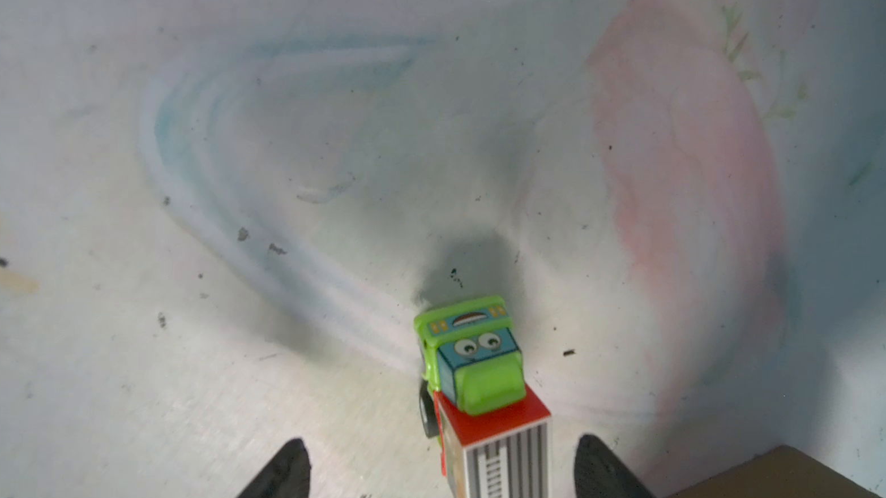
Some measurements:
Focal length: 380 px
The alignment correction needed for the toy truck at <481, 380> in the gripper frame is 1.2 centimeters to the right and 1.0 centimeters up.
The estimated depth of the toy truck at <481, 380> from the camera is 10.2 centimeters.
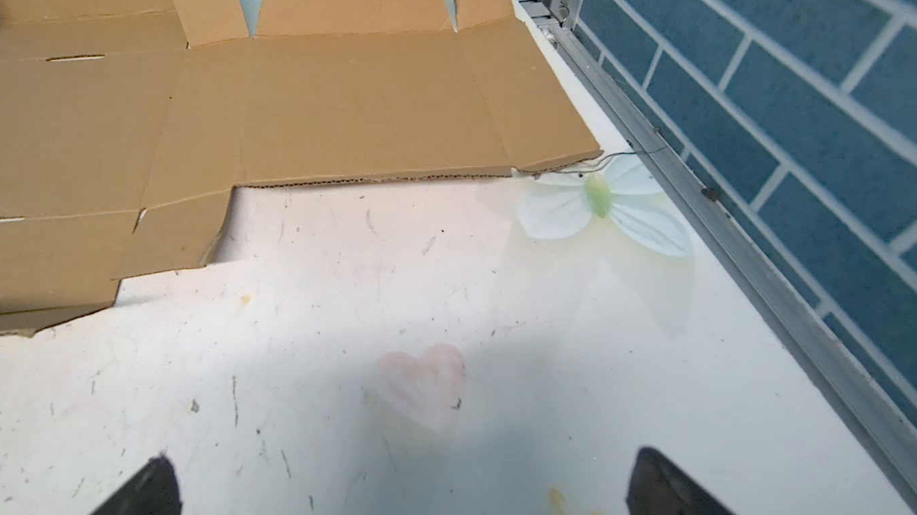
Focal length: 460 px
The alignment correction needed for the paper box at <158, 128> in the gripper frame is 14.5 centimeters to the left and 0.5 centimeters up.
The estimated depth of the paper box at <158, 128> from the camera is 28.4 centimeters.
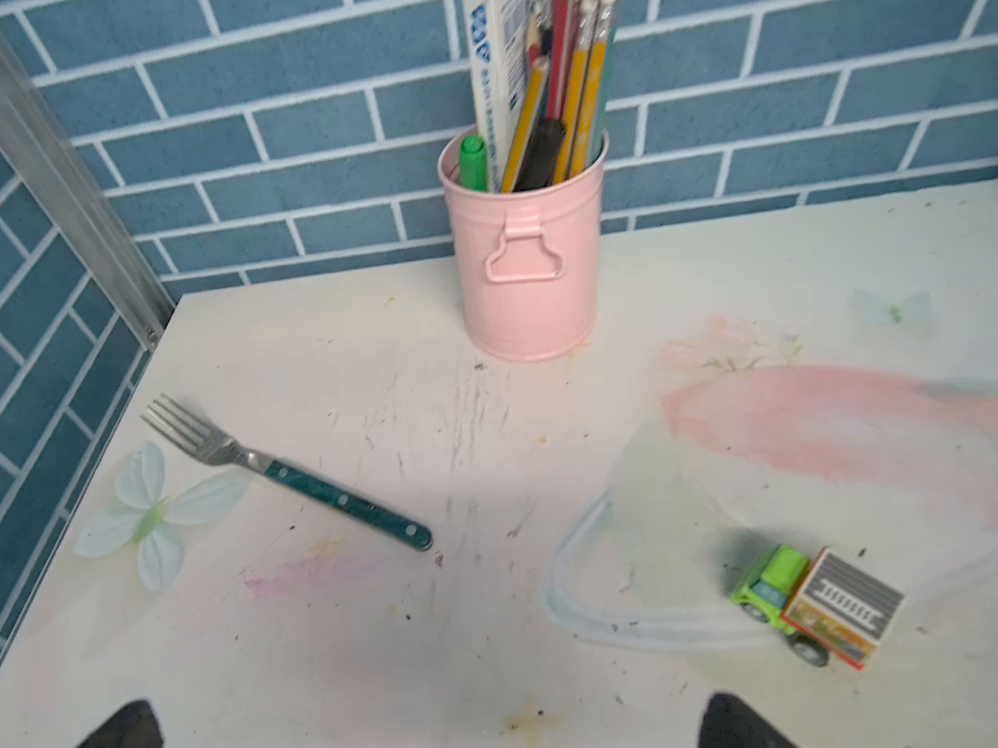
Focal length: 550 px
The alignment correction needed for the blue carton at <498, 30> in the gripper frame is 3.7 centimeters to the right and 11.7 centimeters up.
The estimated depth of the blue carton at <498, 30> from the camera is 24.8 centimeters.
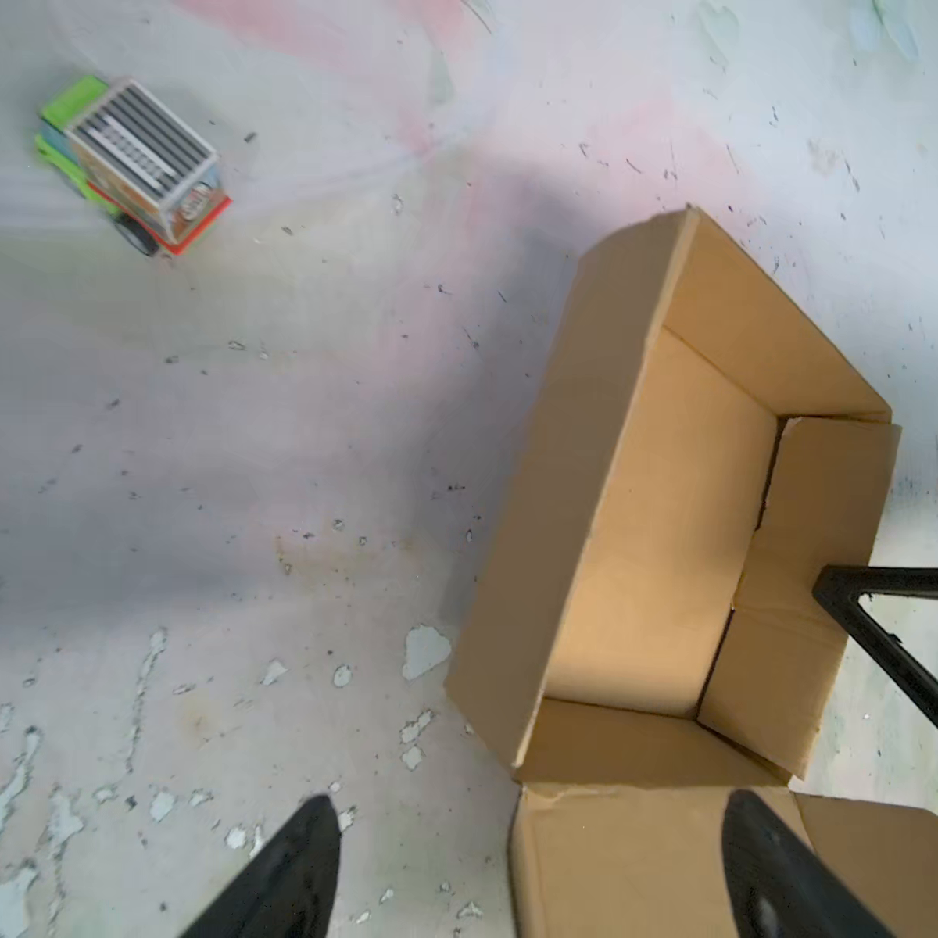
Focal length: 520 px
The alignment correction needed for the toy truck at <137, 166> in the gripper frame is 11.1 centimeters to the left and 10.3 centimeters up.
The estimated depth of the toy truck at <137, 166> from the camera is 15.4 centimeters.
